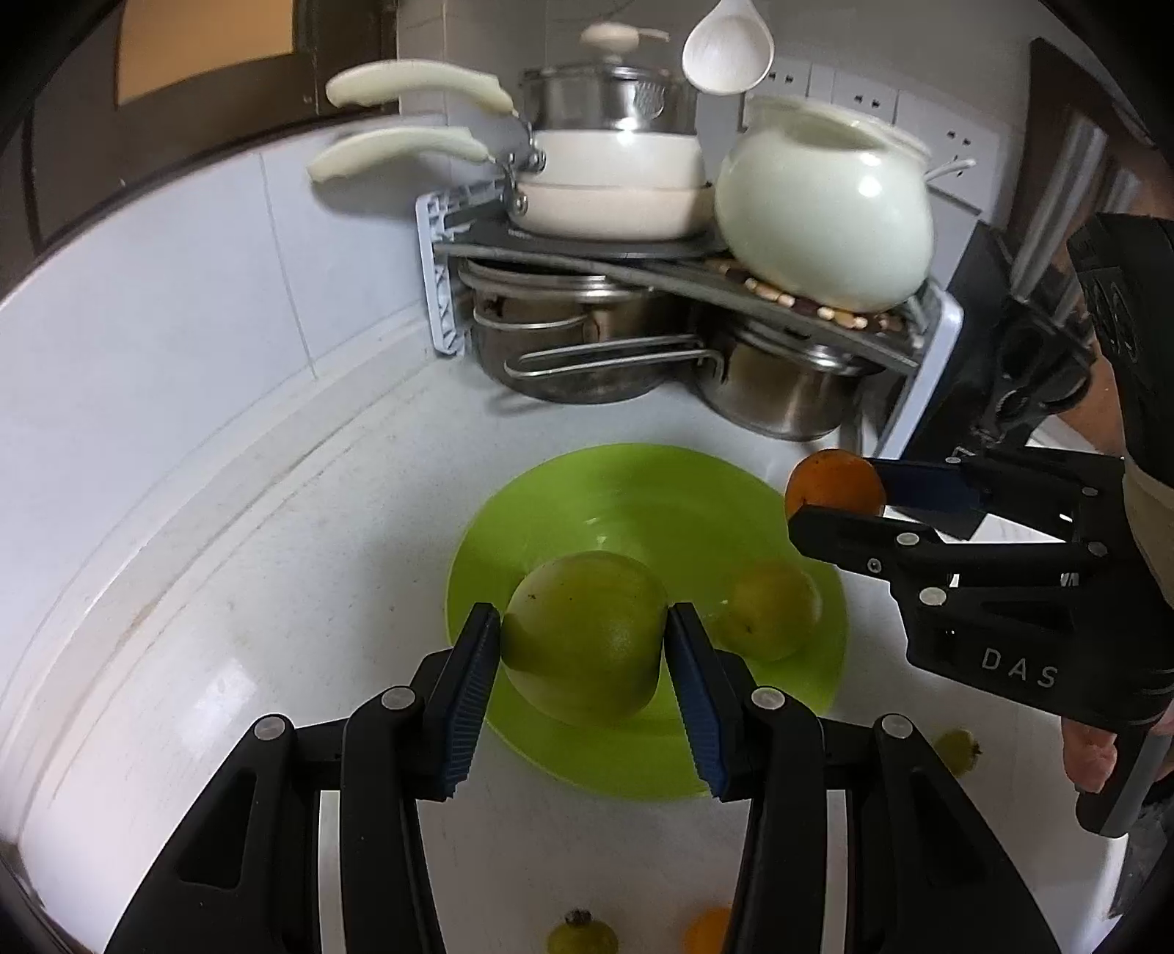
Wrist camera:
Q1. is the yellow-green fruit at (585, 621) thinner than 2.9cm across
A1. no

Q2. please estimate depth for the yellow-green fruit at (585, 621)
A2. 10.3cm

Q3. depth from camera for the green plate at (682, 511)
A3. 28.7cm

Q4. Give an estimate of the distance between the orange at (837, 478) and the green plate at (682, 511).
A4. 15.2cm

